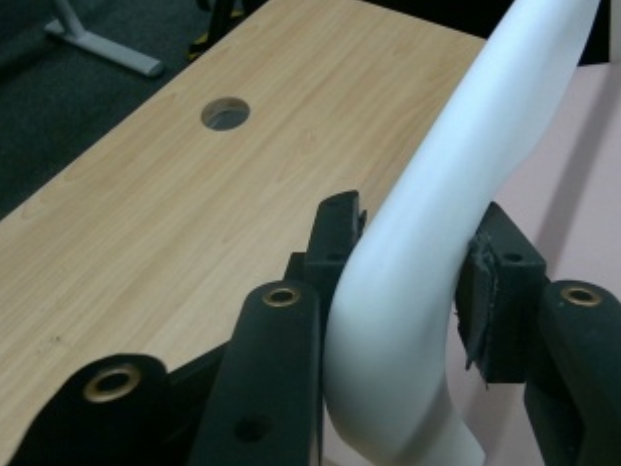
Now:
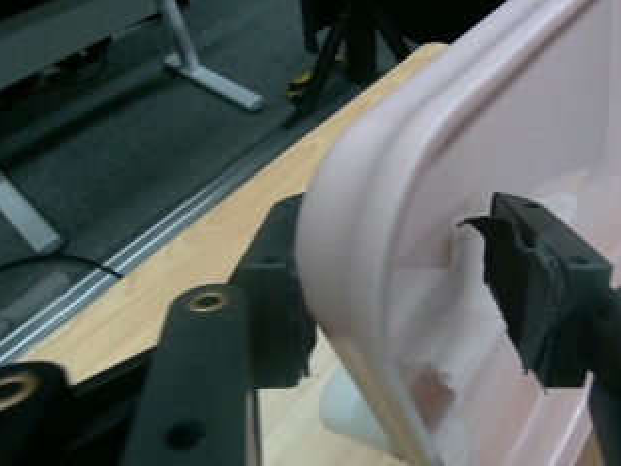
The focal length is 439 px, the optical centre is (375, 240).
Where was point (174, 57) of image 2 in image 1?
[55, 23]
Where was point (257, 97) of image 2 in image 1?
[155, 62]
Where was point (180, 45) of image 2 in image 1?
[58, 9]
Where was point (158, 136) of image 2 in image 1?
[49, 112]
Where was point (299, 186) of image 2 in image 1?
[158, 135]
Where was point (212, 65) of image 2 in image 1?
[101, 30]
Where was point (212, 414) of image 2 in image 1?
on the gripper
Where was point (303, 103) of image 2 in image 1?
hidden
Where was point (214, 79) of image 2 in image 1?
[105, 46]
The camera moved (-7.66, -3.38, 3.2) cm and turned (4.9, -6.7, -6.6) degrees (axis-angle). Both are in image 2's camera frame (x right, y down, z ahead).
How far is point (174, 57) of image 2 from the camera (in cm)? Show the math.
Match in image 1: (55, 23)
Lens distortion: small
Without the rotation = (55, 23) rotated by (-4.9, 6.7, 6.6) degrees = (159, 52)
Disparity in x = 159 - 174 = -15 px
Pixels from centre = 159 - 375 = -216 px
Depth = (focal length × move right - pixels from centre × move ahead) / disparity = (439 × (-7.66) - (-216) × 3.2) / (-15) = (-3362.74 - (-691.2)) / (-15) = -2671.54 / (-15) = 178.1 cm
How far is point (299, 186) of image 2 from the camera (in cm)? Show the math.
Match in image 1: (158, 135)
Lens distortion: small
Without the rotation = (158, 135) rotated by (-4.9, 6.7, 6.6) degrees = (232, 158)
Disparity in x = 232 - 299 = -67 px
Pixels from centre = 232 - 375 = -143 px
Depth = (focal length × move right - pixels from centre × move ahead) / disparity = (439 × (-7.66) - (-143) × 3.2) / (-67) = (-3362.74 - (-457.6)) / (-67) = -2905.14 / (-67) = 43.4 cm
